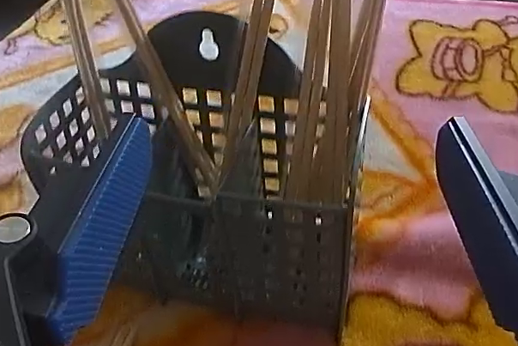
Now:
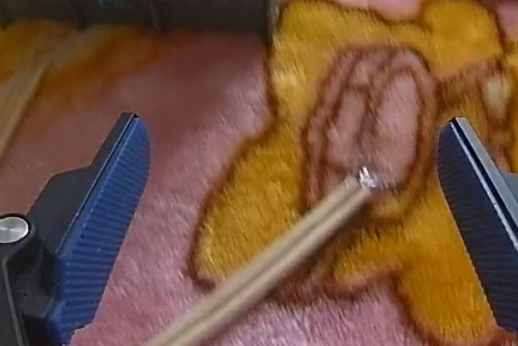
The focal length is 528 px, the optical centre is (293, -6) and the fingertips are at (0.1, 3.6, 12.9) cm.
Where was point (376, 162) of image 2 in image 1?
out of view
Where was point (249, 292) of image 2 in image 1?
out of view
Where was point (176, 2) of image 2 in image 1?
[257, 302]
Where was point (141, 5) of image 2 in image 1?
[222, 297]
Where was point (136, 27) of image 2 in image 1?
[217, 311]
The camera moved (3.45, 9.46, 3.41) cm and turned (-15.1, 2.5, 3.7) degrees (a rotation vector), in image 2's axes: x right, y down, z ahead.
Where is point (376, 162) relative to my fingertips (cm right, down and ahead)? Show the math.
Same point in image 1: out of view, so can't triangulate
Estimated depth ≈ 19.6 cm
Right of the camera ≈ 3.2 cm
Down from the camera ≈ 6.5 cm
Offset = (right, down, depth) - fingertips = (3.2, 6.5, 19.6) - (0.1, 3.6, 12.9) = (3.1, 2.9, 6.7) cm
Between the fingers? no
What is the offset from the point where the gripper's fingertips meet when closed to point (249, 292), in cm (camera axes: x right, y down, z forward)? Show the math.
Same point in image 1: out of view, so can't triangulate
Estimated depth ≈ 15.5 cm
Right of the camera ≈ -1.4 cm
Down from the camera ≈ 9.9 cm
Offset = (right, down, depth) - fingertips = (-1.4, 9.9, 15.5) - (0.1, 3.6, 12.9) = (-1.5, 6.3, 2.6) cm
Between the fingers? no
